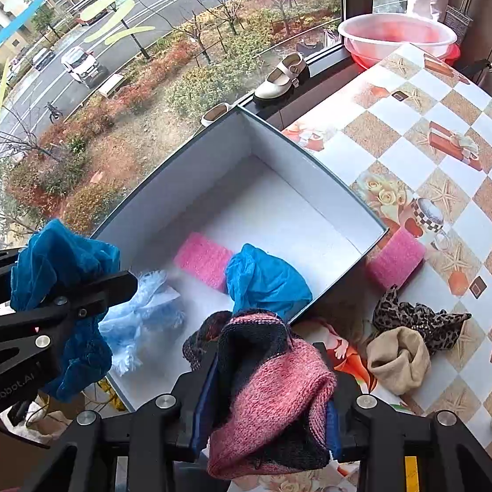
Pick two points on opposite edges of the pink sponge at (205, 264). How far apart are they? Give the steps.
Actual size: about 4.7 cm
Endpoints: (197, 279), (217, 243)
Size in the image = sqrt((217 - 197)^2 + (279 - 243)^2) = 41 px
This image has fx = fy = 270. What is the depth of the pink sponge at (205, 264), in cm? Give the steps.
Depth = focal length * actual size / size in the image = 270 * 4.7 / 41 = 31.0 cm
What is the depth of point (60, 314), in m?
0.097
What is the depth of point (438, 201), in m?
0.294
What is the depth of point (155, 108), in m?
1.862
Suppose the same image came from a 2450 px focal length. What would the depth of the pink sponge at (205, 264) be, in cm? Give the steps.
Depth = focal length * actual size / size in the image = 2450 * 4.7 / 41 = 280.9 cm
